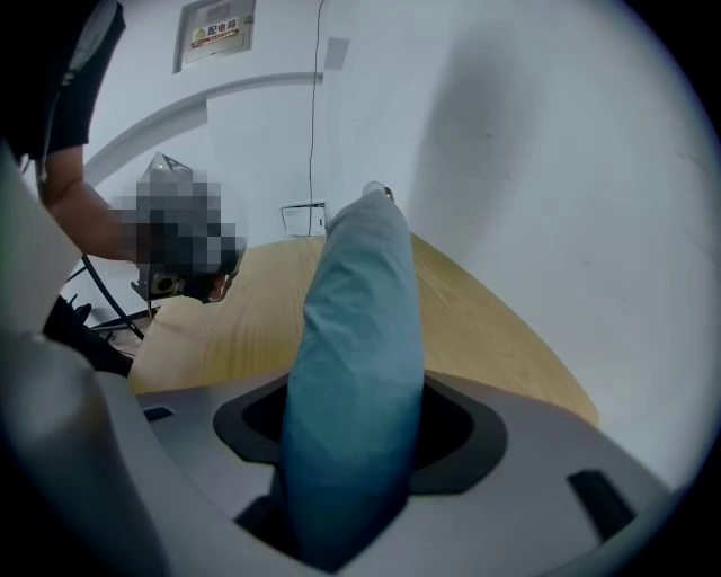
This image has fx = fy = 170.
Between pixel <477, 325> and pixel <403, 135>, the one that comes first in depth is pixel <477, 325>.
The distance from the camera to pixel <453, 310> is 24.2 cm.
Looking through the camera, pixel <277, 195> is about 89.1 cm away.
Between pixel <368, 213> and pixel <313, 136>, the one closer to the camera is pixel <368, 213>.
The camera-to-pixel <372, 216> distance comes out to 10.5 cm.
